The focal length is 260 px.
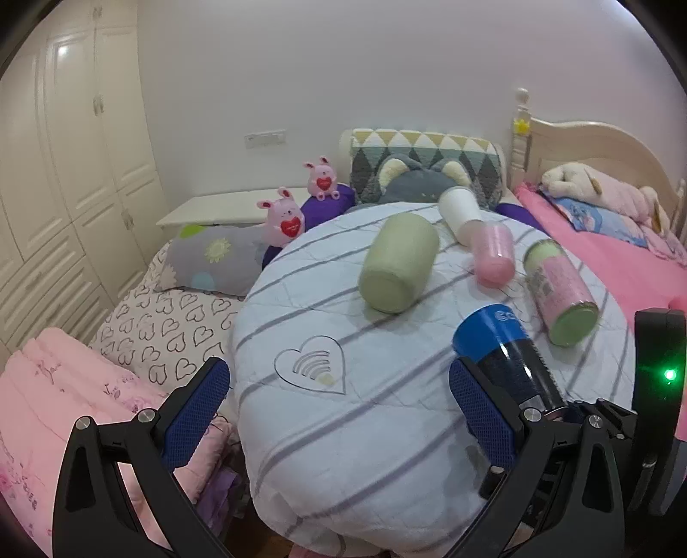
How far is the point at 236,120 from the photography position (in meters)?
1.176

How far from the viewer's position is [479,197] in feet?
3.054

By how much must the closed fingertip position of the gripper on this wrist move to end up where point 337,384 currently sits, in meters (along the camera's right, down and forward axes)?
(0.000, 0.052, 0.082)

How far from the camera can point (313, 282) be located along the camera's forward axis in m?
0.324

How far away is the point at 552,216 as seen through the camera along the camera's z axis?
0.792 metres

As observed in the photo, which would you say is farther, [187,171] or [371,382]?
[187,171]

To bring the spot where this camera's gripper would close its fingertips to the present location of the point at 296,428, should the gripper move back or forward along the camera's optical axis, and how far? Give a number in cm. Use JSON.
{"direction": "forward", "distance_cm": 5.2}

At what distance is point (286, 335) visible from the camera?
0.847ft

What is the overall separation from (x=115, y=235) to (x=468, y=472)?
1910 millimetres

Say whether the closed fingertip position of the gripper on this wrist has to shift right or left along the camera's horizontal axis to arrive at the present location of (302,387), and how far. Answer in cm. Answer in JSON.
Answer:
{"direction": "left", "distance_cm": 3.0}

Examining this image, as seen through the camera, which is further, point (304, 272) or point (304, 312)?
point (304, 272)

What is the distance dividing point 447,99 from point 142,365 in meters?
1.640

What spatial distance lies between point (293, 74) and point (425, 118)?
2.177 ft

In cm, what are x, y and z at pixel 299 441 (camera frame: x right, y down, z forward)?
(-2.9, 12.1, 17.5)

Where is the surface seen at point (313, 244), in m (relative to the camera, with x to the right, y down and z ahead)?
(-0.038, -0.057, 0.399)

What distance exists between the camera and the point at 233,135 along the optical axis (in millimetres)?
1241

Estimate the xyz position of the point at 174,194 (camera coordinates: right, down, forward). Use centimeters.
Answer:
(-118.6, -63.5, 157.4)

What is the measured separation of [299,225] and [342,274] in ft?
1.210

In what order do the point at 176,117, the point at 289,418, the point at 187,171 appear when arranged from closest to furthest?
the point at 289,418, the point at 176,117, the point at 187,171

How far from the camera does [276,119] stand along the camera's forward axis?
115.2cm

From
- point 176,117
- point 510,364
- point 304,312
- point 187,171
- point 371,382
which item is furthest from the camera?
point 187,171

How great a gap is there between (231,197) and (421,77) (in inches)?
47.93

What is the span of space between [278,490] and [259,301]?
0.684ft

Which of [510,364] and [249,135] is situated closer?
[510,364]

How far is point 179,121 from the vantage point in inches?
47.28

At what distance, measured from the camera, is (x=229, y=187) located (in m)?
1.473

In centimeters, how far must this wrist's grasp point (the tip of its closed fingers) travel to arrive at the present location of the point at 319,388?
9.8
